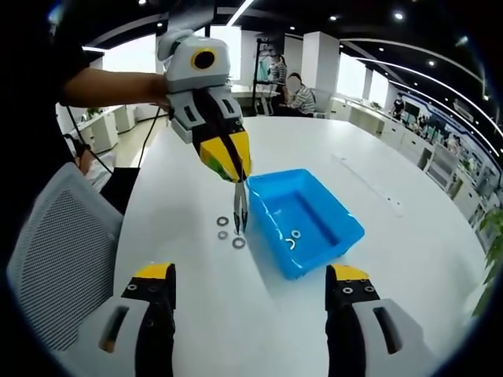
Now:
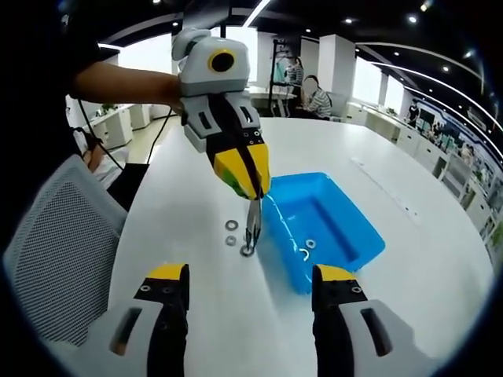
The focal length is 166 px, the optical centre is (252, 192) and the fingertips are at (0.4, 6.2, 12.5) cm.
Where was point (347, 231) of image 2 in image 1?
[329, 221]
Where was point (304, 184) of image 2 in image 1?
[288, 180]
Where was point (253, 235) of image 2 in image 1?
[242, 219]
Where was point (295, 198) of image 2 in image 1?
[280, 194]
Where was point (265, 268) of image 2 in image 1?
[256, 258]
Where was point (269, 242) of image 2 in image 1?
[258, 233]
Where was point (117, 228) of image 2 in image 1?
[114, 232]
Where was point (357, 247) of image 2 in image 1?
[339, 235]
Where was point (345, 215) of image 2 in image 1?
[326, 207]
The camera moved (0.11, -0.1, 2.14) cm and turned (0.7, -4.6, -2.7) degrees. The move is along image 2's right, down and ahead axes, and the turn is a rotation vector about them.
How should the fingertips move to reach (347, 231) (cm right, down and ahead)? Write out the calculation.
In image 1: (329, 221)
Lens distortion: too large to triangulate
Depth by eye ≈ 21.6 cm
Right of the camera ≈ 14.4 cm
Down from the camera ≈ 5.9 cm
Offset = (right, down, depth) - fingertips = (14.4, 5.9, 21.6) - (0.4, 6.2, 12.5) = (14.0, -0.3, 9.1) cm
Would closing now pinch that exact spot? no
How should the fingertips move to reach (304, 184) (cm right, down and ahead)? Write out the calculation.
In image 1: (288, 180)
Lens distortion: small
Without the rotation = (288, 180) rotated by (-0.7, 4.6, 2.7) degrees = (303, 184)
Disparity in x = 303 - 304 = -1 px, too small to triangulate
Depth by eye ≈ 27.2 cm
Right of the camera ≈ 8.9 cm
Down from the camera ≈ -1.4 cm
Offset = (right, down, depth) - fingertips = (8.9, -1.4, 27.2) - (0.4, 6.2, 12.5) = (8.5, -7.6, 14.7) cm
Would closing now pinch that exact spot? no
